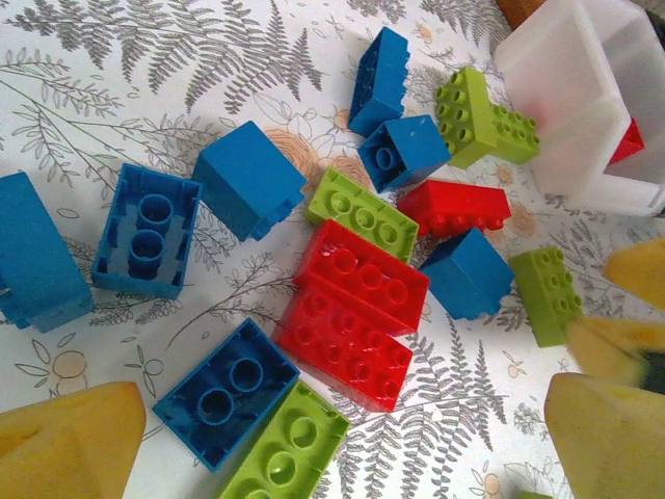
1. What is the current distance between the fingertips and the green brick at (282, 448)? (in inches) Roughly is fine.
4
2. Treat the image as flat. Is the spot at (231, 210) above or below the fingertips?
above
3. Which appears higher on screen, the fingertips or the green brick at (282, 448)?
the fingertips
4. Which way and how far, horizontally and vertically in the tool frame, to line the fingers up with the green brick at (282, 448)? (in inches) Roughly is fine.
left by 1 / down by 3
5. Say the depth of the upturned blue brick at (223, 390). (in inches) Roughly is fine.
6
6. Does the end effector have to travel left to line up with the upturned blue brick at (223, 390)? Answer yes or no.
yes
